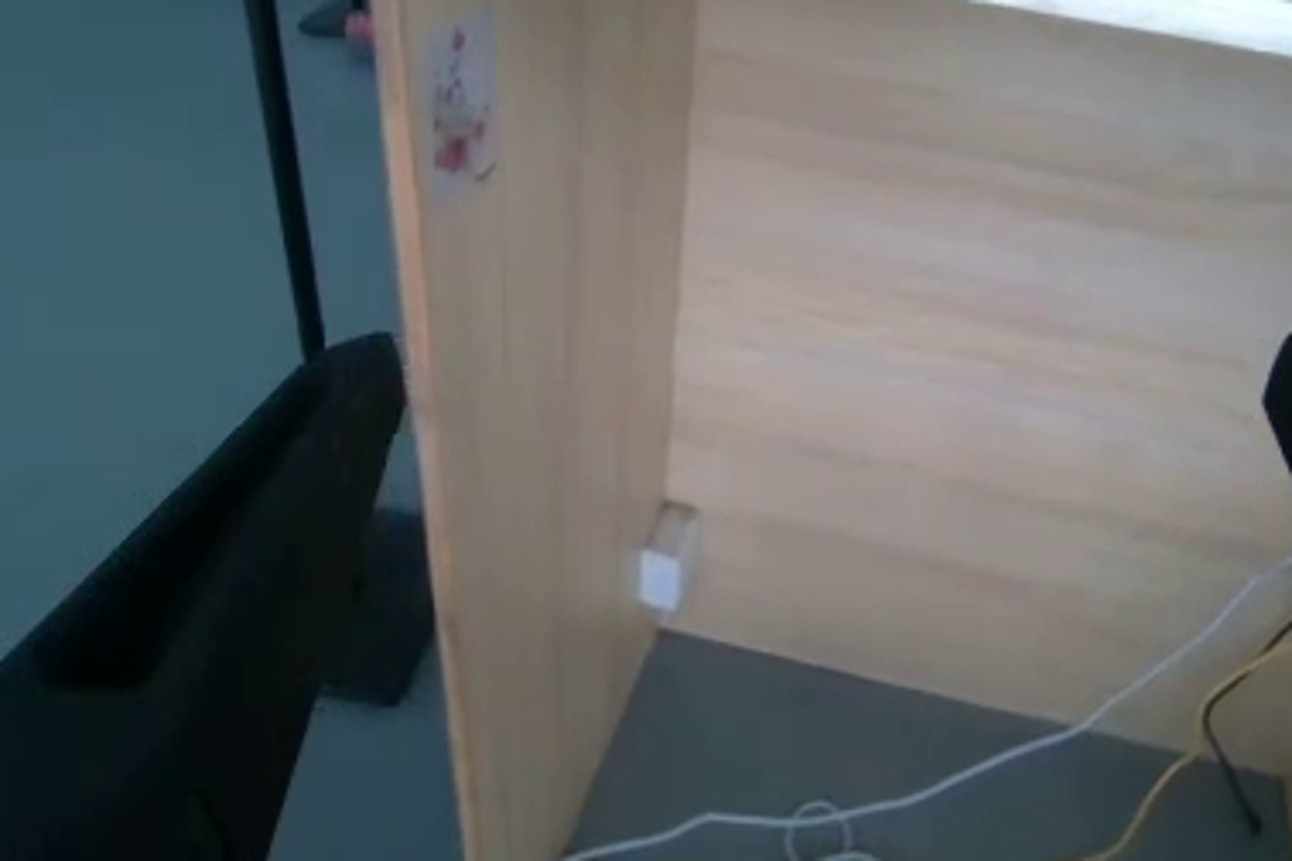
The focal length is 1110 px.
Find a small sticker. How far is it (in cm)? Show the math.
Pixel: (463, 63)
Endpoints: (459, 25), (459, 186)
Span in pixels = 186 − 25 = 161 px
Actual span ≈ 8.2 cm
Depth = focal length × actual span / span in pixels = 1110 × 8.2 / 161 = 56.5 cm
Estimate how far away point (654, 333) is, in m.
0.99
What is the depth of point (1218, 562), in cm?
107.7
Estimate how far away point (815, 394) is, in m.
1.07
